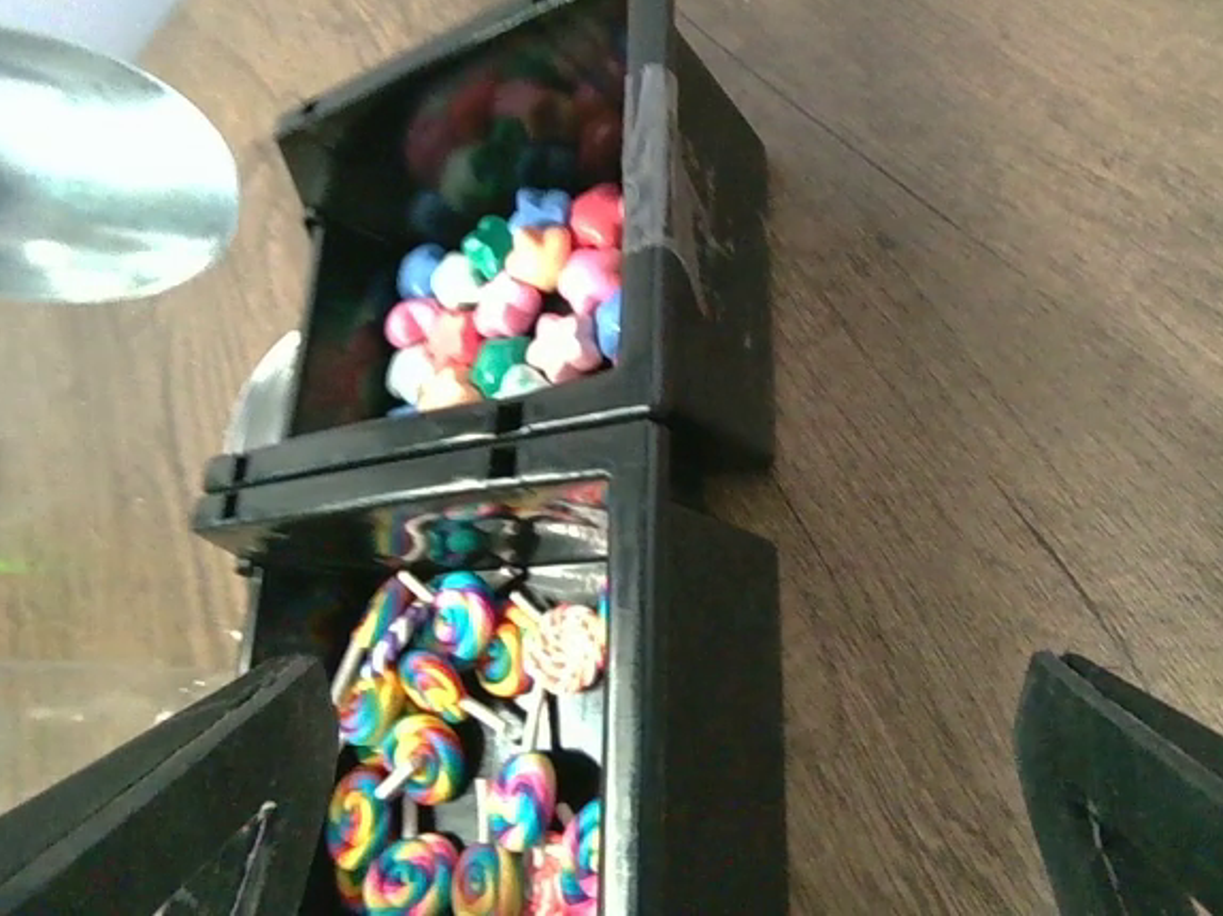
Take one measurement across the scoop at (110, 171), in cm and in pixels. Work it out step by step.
Actual size ≈ 5.3 cm
Endpoints: (110, 58), (110, 299)
Size in the image = 299 - 58 = 241 px
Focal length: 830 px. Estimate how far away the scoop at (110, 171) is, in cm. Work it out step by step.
Depth = focal length * actual size / size in the image = 830 * 5.3 / 241 = 18.3 cm
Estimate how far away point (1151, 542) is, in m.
0.171
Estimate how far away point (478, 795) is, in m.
0.232
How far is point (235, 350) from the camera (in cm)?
37.8
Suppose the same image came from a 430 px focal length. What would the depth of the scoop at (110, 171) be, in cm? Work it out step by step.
Depth = focal length * actual size / size in the image = 430 * 5.3 / 241 = 9.5 cm
